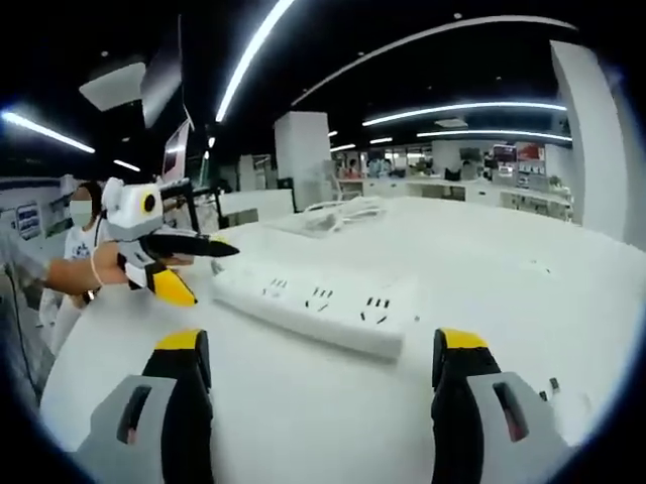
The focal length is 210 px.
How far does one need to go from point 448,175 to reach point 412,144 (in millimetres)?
2435

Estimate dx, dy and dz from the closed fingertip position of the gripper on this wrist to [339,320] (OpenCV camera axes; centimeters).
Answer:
(0.1, -0.2, 0.8)

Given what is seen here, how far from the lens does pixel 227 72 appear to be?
2299 mm

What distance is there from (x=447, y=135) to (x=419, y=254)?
5.087 meters

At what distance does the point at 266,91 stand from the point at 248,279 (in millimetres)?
4456

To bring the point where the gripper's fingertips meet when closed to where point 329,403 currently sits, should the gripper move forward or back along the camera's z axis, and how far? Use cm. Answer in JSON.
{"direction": "back", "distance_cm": 3.2}

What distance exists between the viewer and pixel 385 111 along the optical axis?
4.113 metres

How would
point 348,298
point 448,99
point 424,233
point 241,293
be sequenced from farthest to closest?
point 448,99
point 424,233
point 241,293
point 348,298

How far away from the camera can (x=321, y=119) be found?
4342mm

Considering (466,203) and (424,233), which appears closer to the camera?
(424,233)

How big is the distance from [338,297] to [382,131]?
18.250 ft

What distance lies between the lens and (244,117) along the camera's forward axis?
4.328m

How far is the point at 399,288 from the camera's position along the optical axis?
0.152m

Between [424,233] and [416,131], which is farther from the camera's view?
[416,131]

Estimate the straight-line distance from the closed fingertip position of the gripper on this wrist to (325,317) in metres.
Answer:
0.017

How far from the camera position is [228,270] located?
0.220m

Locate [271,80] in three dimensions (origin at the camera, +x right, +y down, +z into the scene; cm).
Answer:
(-90.8, -290.3, 296.2)

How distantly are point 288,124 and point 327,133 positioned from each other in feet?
3.033

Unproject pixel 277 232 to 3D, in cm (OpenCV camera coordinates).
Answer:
(-10.5, -2.1, 49.7)

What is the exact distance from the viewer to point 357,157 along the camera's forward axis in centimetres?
490.5

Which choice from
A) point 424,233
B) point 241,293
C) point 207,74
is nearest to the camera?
point 241,293

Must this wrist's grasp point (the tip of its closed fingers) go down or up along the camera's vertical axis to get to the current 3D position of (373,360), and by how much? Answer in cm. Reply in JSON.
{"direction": "down", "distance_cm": 2.5}

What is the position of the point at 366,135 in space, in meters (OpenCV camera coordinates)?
(1.157, -2.692, 4.888)

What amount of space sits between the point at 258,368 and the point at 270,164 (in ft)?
18.132

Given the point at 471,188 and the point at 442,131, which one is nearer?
the point at 471,188

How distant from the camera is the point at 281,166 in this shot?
15.493 feet

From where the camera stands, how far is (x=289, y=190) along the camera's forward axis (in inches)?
86.20
